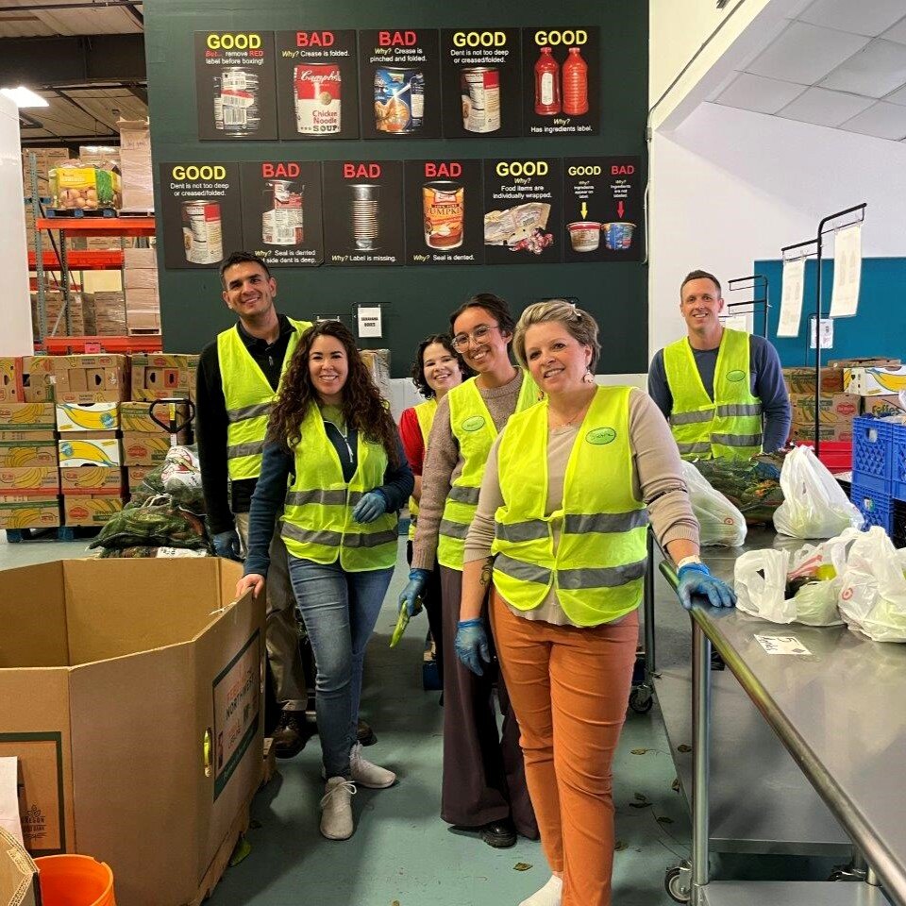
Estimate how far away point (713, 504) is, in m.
2.32
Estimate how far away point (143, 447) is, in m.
6.34
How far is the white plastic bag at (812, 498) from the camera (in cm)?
234.2
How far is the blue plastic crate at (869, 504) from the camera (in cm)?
268.0
